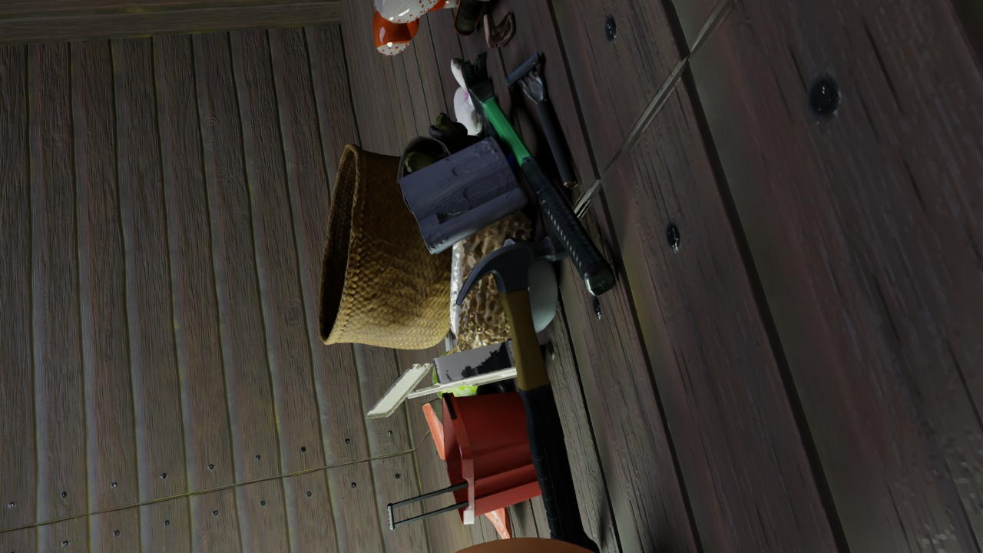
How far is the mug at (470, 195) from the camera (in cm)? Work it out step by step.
Opposite edges: (414, 217), (513, 171)
True span across the line of sight ≈ 10.7 cm
Apparent span = √((513 − 414)² + (217 − 171)²) = 109 px
Focal length ≈ 700 px
Depth = focal length × true span ÷ apparent span = 700 × 10.7 ÷ 109 = 68.7 cm
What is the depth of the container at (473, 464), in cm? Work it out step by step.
Opposite edges: (517, 392), (390, 528)
True span across the line of sight ≈ 23.3 cm
Apparent span = √((517 − 390)² + (528 − 392)²) = 186 px
Depth = focal length × true span ÷ apparent span = 700 × 23.3 ÷ 186 = 87.7 cm
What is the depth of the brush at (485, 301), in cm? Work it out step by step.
Opposite edges: (495, 221), (487, 345)
True span across the line of sight ≈ 15.1 cm
Apparent span = √((495 − 487)² + (345 − 221)²) = 124 px
Depth = focal length × true span ÷ apparent span = 700 × 15.1 ÷ 124 = 85.2 cm
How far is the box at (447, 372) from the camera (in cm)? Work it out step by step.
Opposite edges: (366, 413), (515, 367)
True span across the line of sight ≈ 17.2 cm
Apparent span = √((515 − 366)² + (413 − 367)²) = 156 px
Depth = focal length × true span ÷ apparent span = 700 × 17.2 ÷ 156 = 77.2 cm
